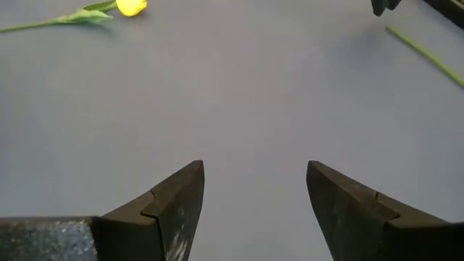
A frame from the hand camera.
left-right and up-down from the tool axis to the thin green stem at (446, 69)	right by 25.2 centimetres, up by 2.6 centimetres
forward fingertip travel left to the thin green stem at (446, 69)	20.2 centimetres
